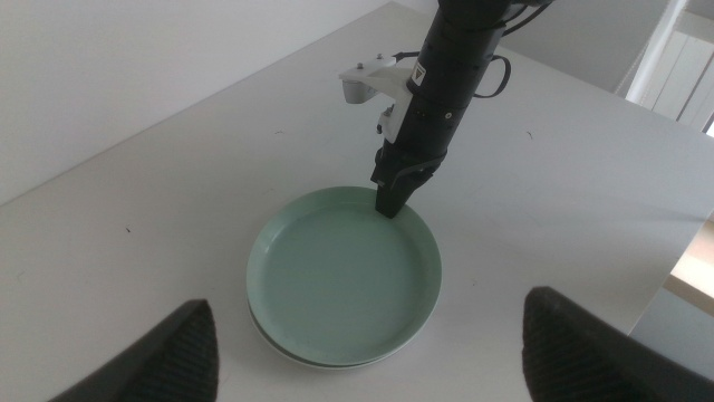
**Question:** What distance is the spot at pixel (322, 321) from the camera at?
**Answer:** 48.9cm

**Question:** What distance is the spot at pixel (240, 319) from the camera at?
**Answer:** 49.5cm

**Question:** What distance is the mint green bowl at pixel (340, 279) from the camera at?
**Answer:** 52.2cm

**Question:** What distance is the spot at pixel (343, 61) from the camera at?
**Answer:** 81.8cm

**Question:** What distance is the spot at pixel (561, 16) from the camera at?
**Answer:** 86.6cm

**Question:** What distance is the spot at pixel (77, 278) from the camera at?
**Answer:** 53.2cm

